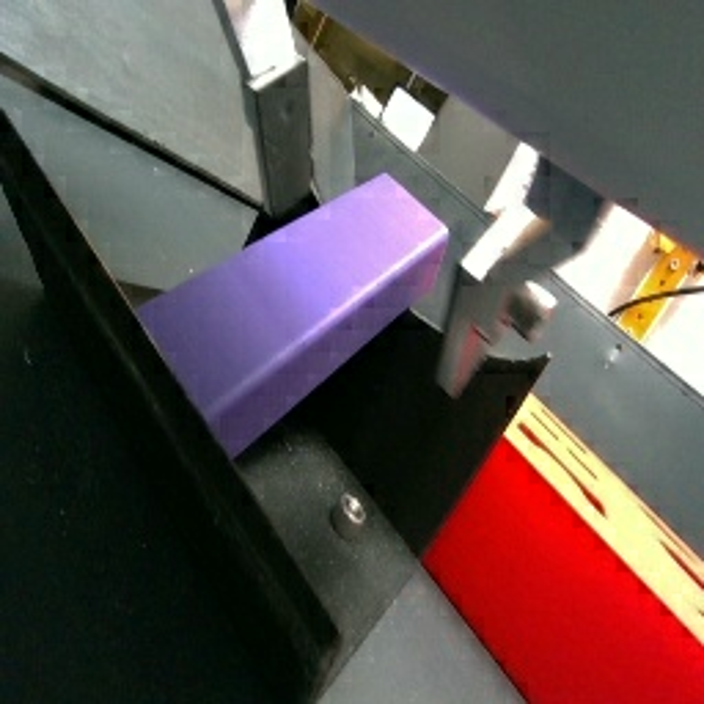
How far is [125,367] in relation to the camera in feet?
0.24

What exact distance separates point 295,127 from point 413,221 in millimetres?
49

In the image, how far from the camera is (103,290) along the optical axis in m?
0.08

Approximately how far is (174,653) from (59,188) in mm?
170

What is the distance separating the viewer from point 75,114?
27.3 centimetres

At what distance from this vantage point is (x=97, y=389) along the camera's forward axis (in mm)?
113

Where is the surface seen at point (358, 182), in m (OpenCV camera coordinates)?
(0.022, -0.192, 0.650)

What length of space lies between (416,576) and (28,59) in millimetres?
294

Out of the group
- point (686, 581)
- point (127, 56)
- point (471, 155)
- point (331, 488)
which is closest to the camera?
point (331, 488)

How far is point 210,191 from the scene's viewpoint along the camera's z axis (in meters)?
0.36

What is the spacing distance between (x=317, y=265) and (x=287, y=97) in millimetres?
41

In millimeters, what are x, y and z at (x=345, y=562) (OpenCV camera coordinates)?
(0, 45, 123)

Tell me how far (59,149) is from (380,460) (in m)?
0.20

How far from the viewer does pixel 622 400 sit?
491 mm

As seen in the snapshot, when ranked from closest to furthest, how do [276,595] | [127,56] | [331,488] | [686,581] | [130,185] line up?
[276,595], [331,488], [686,581], [130,185], [127,56]

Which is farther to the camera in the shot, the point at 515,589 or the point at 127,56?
the point at 127,56

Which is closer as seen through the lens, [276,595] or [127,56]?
[276,595]

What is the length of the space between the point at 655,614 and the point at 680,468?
42.9cm

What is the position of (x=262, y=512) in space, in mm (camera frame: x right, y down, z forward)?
(-12, 18, 62)

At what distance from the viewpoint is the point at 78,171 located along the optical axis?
21.3cm

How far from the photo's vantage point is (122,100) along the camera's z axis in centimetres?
29.6

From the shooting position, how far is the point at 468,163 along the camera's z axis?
248.5 cm

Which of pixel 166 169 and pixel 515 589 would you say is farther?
pixel 166 169
